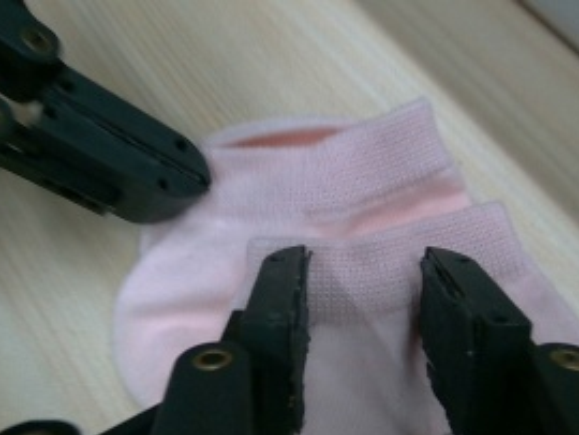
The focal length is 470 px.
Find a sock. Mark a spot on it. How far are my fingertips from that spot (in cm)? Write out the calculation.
Where the fingertips would meet: at (362, 284), depth ≈ 11.2 cm
Sock: at (320, 176), depth ≈ 10.2 cm
Forward = object depth - fingertip depth = 10.2 - 11.2 = -1.0 cm
Right of the fingertips ≈ -1.0 cm
Down from the fingertips ≈ -2.4 cm
Straight-line distance = √(forward² + right² + down²) = √((-1.0)² + (-1.0)² + (-2.4)²) = 2.8 cm
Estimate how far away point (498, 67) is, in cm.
14.9
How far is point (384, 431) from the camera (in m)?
0.092
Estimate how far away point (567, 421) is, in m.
0.053
